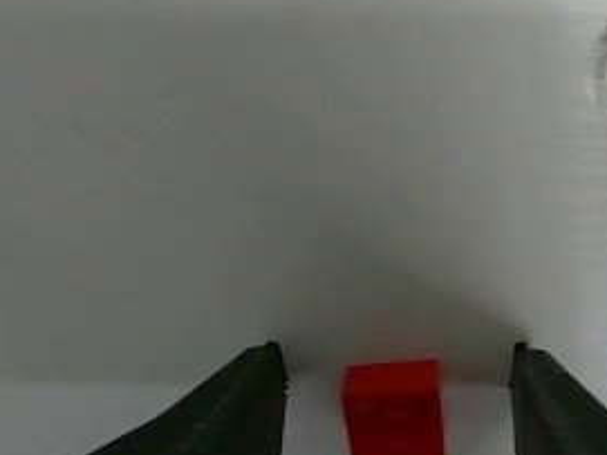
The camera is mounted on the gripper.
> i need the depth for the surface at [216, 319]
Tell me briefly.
It's about 15.2 centimetres away.
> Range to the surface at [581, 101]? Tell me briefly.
Roughly 13.0 centimetres from the viewpoint.
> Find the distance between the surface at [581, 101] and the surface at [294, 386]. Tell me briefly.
That's roughly 6.8 centimetres.
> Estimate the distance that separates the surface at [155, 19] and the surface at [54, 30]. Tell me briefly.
Estimated: 1.5 centimetres.
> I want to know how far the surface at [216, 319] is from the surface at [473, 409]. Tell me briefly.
That's roughly 4.7 centimetres.
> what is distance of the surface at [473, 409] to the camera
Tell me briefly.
About 15.1 centimetres.
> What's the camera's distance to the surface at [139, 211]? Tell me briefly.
About 14.7 centimetres from the camera.
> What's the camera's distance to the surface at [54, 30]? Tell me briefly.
Somewhere near 13.8 centimetres.
